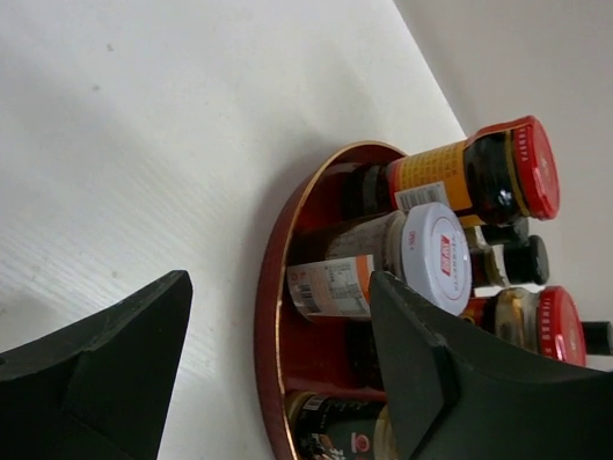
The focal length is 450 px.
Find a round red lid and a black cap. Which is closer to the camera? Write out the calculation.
Round red lid: pixel (534, 155), depth ≈ 25.7 cm
Black cap: pixel (598, 331), depth ≈ 30.2 cm
Comparison: 25.7 < 30.2
Closer: round red lid
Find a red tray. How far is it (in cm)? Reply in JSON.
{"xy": [299, 355], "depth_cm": 28.0}
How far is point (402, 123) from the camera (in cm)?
45.8
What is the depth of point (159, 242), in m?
0.221
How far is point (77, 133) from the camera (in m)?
0.198
